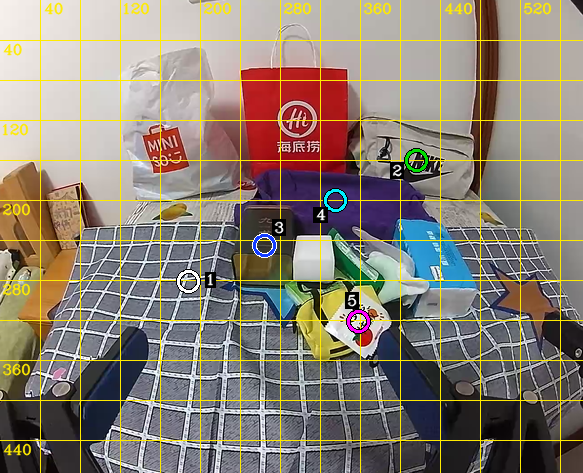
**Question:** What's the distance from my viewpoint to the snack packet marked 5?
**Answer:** 29.0 cm

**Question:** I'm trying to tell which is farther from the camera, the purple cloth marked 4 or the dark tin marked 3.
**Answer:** The purple cloth

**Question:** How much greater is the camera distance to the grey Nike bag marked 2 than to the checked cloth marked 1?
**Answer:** 21.1 cm

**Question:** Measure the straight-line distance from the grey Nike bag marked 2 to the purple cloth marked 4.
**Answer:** 23.0 cm

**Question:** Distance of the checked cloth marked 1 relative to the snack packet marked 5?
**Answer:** 24.2 cm

